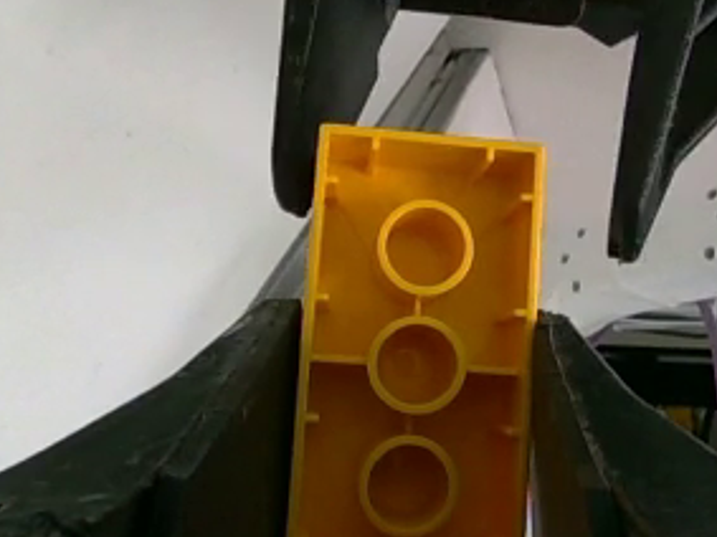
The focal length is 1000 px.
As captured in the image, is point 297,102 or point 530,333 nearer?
point 530,333

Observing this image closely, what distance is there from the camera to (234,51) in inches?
23.40

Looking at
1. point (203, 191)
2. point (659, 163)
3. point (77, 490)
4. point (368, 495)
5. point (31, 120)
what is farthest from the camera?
point (203, 191)

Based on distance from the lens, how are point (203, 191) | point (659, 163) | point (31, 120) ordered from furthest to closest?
point (203, 191), point (31, 120), point (659, 163)

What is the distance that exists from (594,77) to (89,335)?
0.563 m

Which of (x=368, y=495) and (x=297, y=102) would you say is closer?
(x=368, y=495)

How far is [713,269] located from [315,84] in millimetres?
415

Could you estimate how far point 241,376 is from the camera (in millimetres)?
113

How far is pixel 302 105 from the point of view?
15.6cm

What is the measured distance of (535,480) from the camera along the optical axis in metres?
0.130

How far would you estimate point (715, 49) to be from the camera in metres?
0.188

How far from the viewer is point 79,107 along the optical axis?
1.605 ft

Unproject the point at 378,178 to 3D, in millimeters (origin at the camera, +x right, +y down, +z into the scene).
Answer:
(3, -13, 141)

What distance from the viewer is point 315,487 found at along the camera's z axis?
0.433 feet

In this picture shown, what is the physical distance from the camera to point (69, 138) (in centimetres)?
48.5

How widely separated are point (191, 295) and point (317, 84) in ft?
1.365

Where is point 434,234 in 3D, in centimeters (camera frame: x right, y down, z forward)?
(1.1, -0.5, 13.8)

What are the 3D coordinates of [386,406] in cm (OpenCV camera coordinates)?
(0.4, 1.8, 13.4)

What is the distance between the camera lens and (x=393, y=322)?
0.131 m

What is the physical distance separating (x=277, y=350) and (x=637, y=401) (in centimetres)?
4.7

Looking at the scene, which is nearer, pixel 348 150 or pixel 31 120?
pixel 348 150

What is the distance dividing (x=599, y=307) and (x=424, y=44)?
32.2 cm
